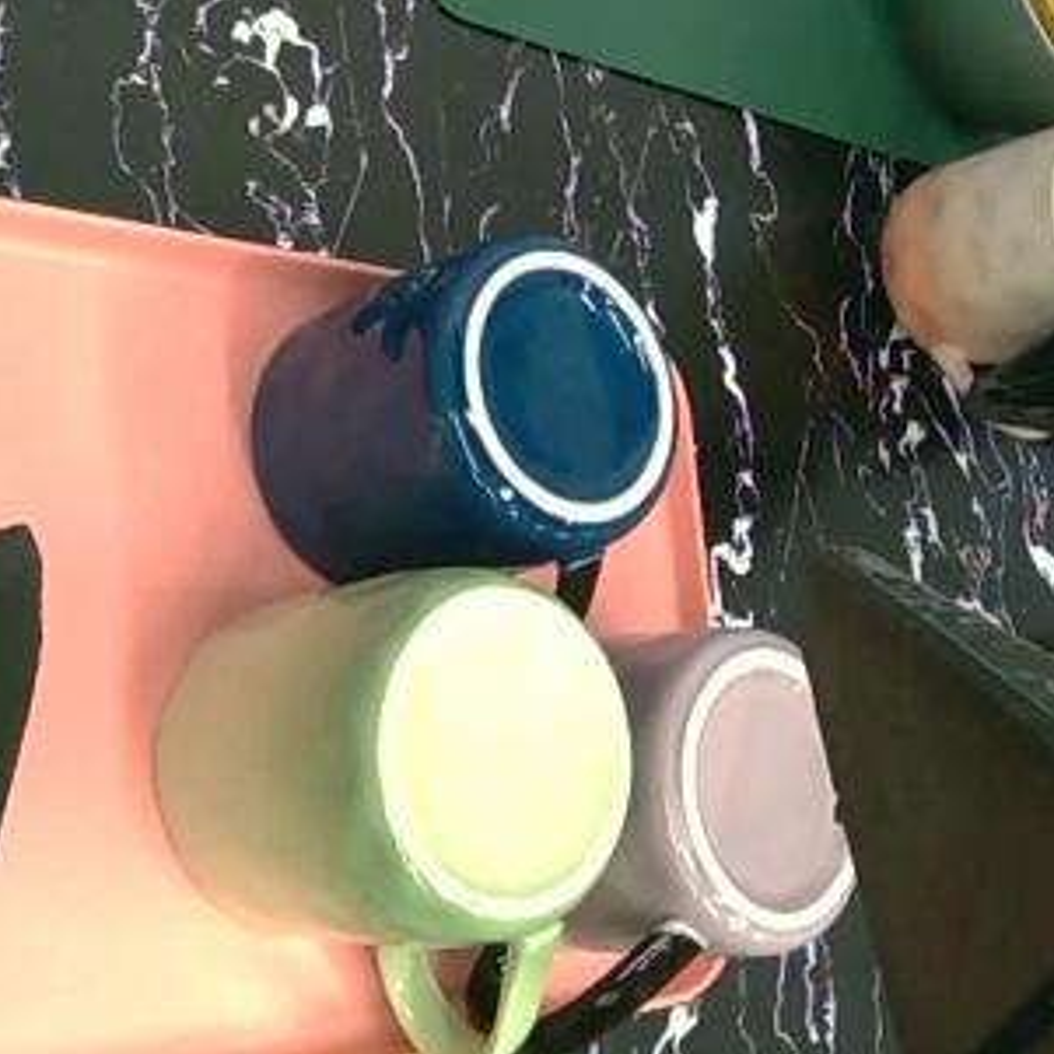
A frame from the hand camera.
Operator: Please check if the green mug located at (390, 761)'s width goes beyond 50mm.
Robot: yes
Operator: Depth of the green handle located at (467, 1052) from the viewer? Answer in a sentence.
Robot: I'd estimate 344mm.
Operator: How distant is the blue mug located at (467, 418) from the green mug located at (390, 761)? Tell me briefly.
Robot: Best guess: 83mm.
